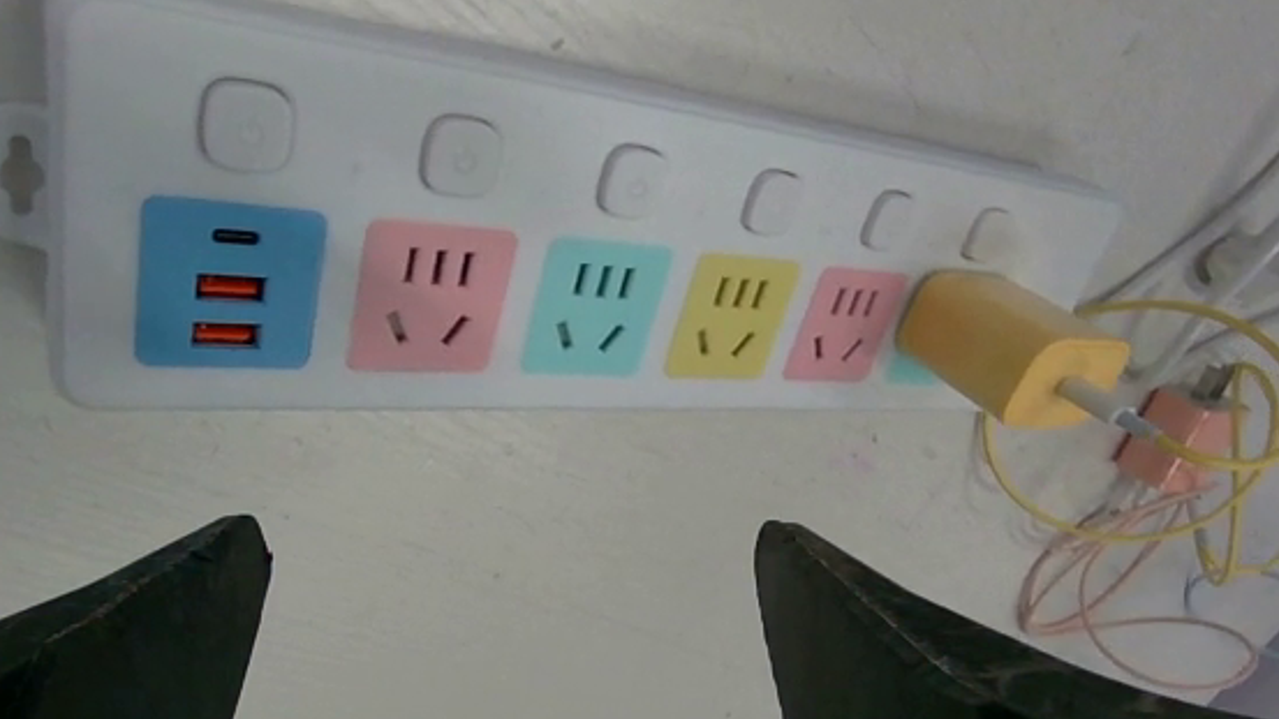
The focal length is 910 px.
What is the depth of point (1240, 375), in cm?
41.6
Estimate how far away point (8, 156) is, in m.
0.171
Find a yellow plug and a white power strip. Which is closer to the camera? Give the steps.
Yellow plug: pixel (1002, 343), depth ≈ 23.9 cm
White power strip: pixel (304, 209), depth ≈ 17.3 cm
Compare the depths: 17.3 < 23.9
Closer to the camera: white power strip
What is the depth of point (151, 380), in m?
0.177
